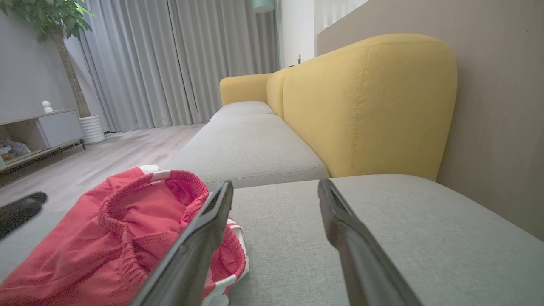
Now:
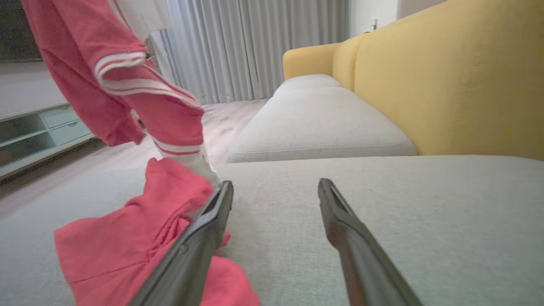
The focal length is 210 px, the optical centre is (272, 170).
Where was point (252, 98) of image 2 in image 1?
[191, 123]
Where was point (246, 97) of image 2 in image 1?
[184, 121]
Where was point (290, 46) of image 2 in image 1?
[227, 73]
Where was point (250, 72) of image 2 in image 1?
[187, 97]
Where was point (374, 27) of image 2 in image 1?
[298, 61]
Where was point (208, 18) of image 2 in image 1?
[139, 42]
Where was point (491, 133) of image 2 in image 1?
[379, 156]
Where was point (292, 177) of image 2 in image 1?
hidden
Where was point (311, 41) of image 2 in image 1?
[246, 69]
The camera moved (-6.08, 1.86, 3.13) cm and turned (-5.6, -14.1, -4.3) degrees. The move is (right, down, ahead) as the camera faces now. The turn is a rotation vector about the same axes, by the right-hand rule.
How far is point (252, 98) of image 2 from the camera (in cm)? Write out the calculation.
In image 1: (191, 123)
Lens distortion: small
With the camera's turn undone = (191, 123) rotated by (5.6, 14.1, 4.3) degrees = (249, 100)
Disparity in x = 249 - 252 = -3 px, too small to triangulate
Depth ≈ 370.1 cm
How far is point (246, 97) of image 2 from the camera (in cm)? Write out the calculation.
In image 1: (184, 121)
Lens distortion: small
With the camera's turn undone = (184, 121) rotated by (5.6, 14.1, 4.3) degrees = (243, 98)
Disparity in x = 243 - 246 = -3 px, too small to triangulate
Depth ≈ 370.7 cm
